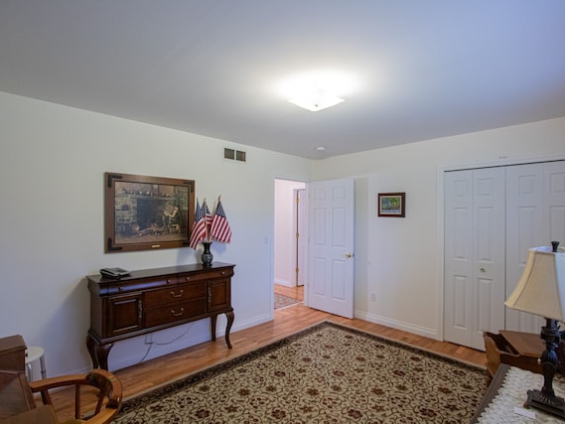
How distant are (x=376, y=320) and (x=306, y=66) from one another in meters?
3.62

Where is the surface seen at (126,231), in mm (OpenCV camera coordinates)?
(-1581, 200, 3010)

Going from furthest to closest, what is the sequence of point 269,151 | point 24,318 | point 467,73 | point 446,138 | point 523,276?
point 269,151
point 446,138
point 24,318
point 467,73
point 523,276

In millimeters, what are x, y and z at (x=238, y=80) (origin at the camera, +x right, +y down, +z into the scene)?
(-319, -951, 2175)

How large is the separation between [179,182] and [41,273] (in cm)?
151

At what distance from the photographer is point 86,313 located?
2.76 m

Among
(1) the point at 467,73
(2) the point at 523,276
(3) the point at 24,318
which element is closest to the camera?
(2) the point at 523,276

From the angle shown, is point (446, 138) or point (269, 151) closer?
point (446, 138)

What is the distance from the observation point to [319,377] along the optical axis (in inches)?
110

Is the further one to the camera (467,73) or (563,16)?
(467,73)

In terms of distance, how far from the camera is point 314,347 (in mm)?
3455

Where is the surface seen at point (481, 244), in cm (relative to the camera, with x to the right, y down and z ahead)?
(225, 37, 347)

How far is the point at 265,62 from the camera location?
192 centimetres

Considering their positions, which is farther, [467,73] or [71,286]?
[71,286]

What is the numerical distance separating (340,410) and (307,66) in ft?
8.29

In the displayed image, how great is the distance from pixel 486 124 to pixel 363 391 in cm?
291

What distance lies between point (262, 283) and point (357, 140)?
2348 mm

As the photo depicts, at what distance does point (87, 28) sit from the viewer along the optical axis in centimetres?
157

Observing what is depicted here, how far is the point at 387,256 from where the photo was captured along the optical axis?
4.22 meters

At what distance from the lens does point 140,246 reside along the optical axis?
122 inches

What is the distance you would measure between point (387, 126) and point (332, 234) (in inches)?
78.7

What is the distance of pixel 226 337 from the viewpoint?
3.44m

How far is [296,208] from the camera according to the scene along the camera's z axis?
21.3 ft
